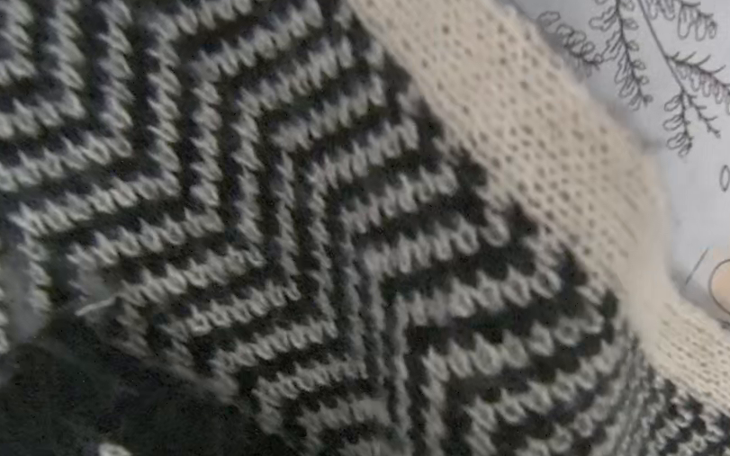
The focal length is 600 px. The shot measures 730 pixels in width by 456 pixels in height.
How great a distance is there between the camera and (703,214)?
0.378ft

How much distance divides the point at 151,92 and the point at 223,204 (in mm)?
21

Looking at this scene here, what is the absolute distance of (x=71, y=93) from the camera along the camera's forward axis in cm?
11.2

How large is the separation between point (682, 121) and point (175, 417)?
0.359 ft

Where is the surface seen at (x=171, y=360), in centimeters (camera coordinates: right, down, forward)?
(-3.5, 2.3, 11.5)

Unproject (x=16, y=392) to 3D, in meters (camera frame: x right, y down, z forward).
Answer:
(-0.061, 0.028, 0.115)

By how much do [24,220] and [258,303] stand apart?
41 mm

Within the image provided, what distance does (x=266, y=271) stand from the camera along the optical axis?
0.114 m

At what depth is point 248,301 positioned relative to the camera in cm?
11.5

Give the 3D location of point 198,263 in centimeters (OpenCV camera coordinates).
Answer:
(-2.9, 0.7, 11.4)

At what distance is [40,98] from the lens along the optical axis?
4.42 inches

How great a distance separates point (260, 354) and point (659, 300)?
0.077 metres

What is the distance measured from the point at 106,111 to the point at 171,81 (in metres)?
0.012

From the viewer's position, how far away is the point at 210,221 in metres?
0.113

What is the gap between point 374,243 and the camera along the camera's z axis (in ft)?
0.358

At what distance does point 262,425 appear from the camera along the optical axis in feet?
0.380

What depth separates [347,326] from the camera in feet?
0.369

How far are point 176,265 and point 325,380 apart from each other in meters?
0.033
